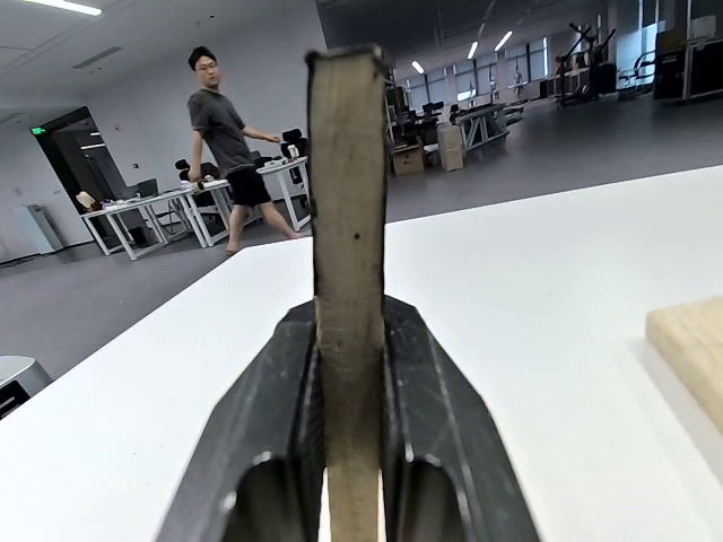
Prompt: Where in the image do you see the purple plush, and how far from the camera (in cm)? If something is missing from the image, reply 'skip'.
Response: skip

Prompt: Give me the range from the camera to point 316,290. (in cm)
Response: 6.5 cm.

Prompt: Give a pixel on the thin wooden crossbar, and its distance along the optical axis in cm. If something is missing from the image, reply 'skip'.
Response: 348,203, 6.1 cm

Prompt: how far away is point 118,464 from the camera in this shot
(in cm)
Response: 22.6 cm.

